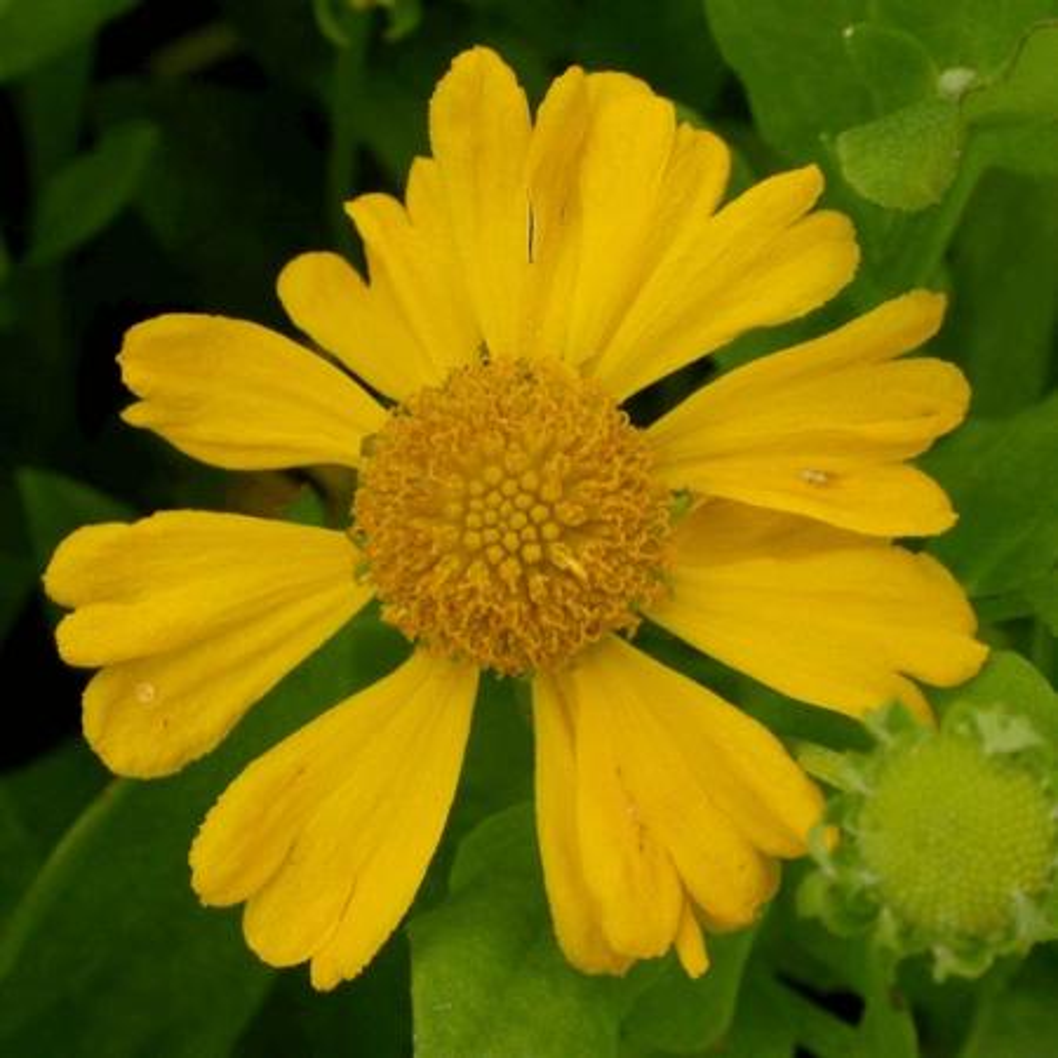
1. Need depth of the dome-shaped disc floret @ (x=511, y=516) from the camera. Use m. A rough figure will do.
Approx. 0.15 m.
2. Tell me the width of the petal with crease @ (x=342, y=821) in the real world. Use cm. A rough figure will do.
Approx. 1 cm.
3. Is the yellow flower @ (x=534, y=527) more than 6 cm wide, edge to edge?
Nope.
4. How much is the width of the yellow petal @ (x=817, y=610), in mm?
Approx. 8 mm.
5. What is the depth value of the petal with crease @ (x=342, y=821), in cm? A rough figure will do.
Approx. 15 cm.
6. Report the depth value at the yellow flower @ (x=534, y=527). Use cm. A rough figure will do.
Approx. 15 cm.
